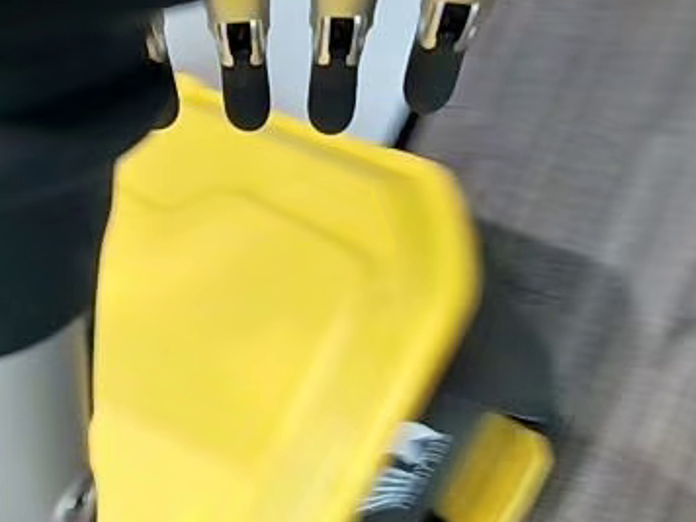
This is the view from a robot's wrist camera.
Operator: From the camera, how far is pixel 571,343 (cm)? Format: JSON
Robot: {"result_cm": 70.4}
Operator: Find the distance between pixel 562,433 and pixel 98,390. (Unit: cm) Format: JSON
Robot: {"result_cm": 48.7}
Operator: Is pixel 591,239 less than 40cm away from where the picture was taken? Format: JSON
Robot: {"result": false}
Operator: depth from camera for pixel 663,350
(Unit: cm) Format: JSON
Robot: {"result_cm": 66.9}
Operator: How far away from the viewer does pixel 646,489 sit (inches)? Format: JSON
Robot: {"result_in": 25.2}
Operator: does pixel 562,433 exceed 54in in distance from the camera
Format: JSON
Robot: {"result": false}
